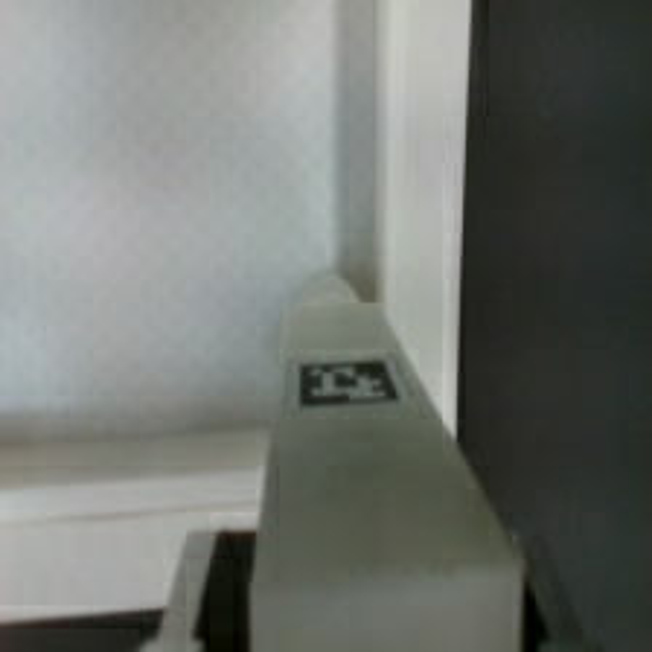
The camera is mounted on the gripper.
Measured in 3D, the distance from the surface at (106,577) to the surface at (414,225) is 132 mm.
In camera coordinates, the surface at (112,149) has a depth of 175 mm.
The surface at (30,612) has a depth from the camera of 166 mm.
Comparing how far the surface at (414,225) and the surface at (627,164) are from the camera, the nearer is the surface at (414,225).
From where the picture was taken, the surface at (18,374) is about 182 mm away.
